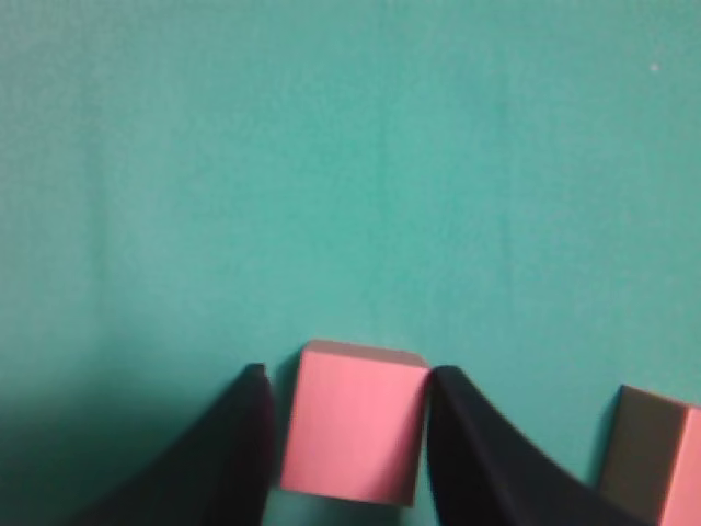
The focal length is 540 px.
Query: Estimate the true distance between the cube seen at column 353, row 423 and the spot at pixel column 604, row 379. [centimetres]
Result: 7.3 centimetres
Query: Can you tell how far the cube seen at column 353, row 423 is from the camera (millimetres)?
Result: 118 millimetres
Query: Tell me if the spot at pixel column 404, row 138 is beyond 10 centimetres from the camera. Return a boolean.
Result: True
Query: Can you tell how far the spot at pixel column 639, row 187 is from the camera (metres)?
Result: 0.147 metres
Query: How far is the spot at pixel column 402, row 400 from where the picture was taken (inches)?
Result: 4.7 inches
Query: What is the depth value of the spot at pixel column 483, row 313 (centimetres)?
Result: 14.7 centimetres
